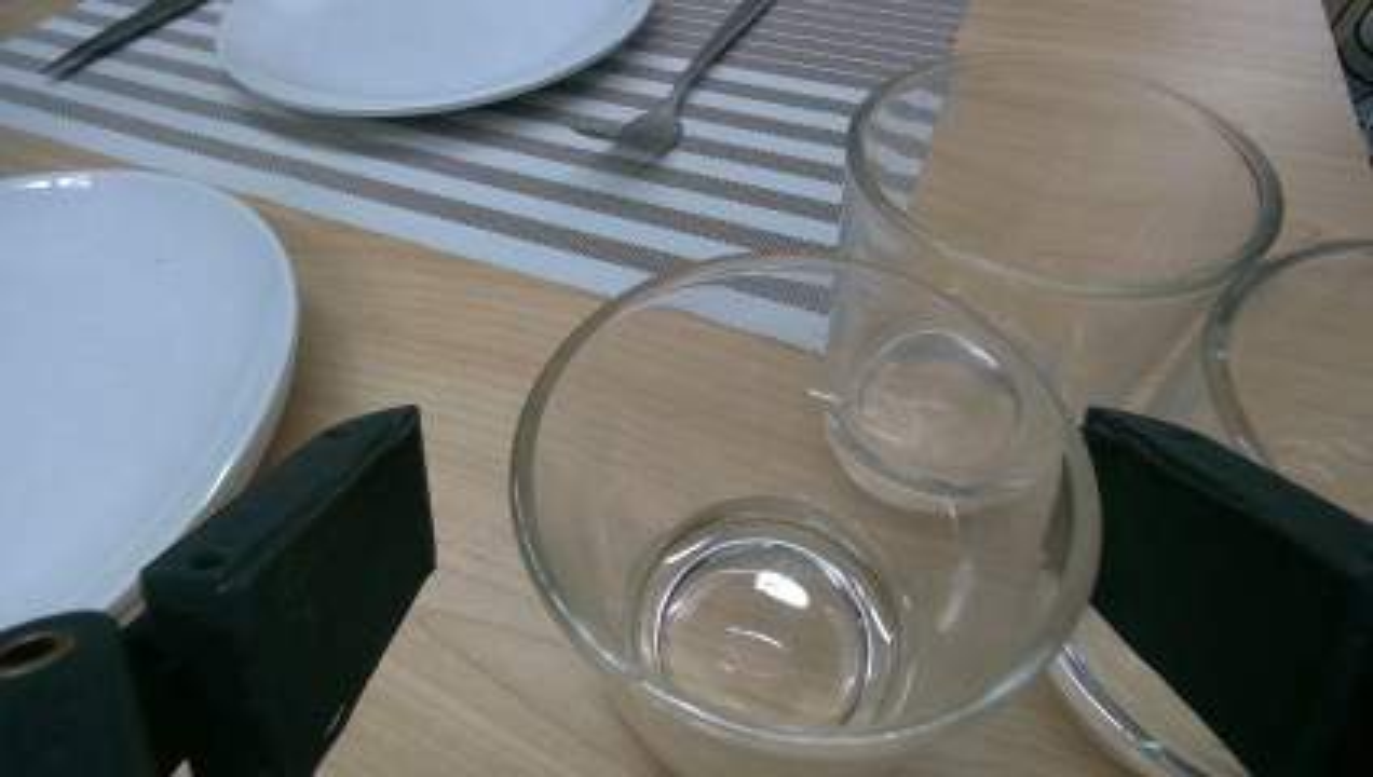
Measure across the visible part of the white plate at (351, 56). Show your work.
Physical size ≈ 16.5 cm
Edge pixels: (221, 58), (597, 58)
Apparent size = 597 − 221 = 376 px
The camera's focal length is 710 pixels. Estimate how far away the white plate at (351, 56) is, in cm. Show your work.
Depth = focal length × physical size / apparent size = 710 × 16.5 / 376 = 31.2 cm
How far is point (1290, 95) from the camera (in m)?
0.284
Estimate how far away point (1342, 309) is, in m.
0.114
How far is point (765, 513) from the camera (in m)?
0.155
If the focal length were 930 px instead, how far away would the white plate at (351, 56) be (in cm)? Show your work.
Depth = focal length × physical size / apparent size = 930 × 16.5 / 376 = 40.8 cm
